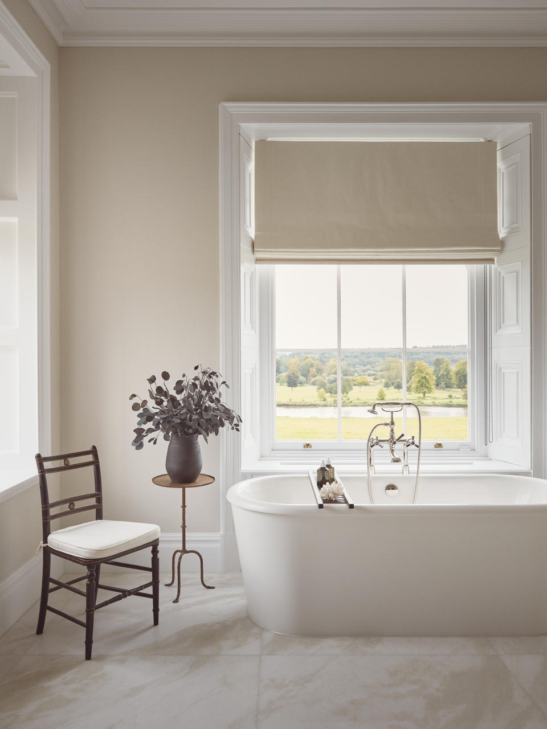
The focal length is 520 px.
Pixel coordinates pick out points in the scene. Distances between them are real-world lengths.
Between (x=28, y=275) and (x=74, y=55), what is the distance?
1.30 m

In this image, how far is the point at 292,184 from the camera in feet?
10.1

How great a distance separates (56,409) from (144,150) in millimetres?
1534

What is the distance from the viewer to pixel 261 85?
292 cm

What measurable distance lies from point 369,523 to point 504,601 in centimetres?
69

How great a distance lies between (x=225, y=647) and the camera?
7.05 ft

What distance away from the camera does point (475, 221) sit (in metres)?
3.09

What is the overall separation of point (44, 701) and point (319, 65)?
324cm

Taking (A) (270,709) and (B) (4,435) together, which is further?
(B) (4,435)

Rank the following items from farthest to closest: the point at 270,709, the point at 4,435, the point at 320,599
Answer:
the point at 4,435 → the point at 320,599 → the point at 270,709

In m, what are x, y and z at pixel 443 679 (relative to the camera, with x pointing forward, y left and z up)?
(1.92, -0.63, -1.17)

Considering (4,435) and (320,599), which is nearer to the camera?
(320,599)

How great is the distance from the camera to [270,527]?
220 centimetres

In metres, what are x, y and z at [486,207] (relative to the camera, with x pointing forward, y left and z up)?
(3.09, -1.27, 0.94)

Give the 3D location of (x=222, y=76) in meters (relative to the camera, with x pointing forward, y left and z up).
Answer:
(2.91, 0.29, 1.62)

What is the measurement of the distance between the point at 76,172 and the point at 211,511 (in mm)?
2050

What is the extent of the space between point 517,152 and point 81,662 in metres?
3.39

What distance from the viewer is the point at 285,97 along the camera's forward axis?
292 centimetres

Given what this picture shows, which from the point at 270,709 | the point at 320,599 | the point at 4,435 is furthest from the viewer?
the point at 4,435

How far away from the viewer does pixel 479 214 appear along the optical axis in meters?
3.09

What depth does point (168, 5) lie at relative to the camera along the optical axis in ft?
8.98

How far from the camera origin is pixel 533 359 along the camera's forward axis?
295 centimetres

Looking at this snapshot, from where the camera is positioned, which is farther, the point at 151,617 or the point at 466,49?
the point at 466,49
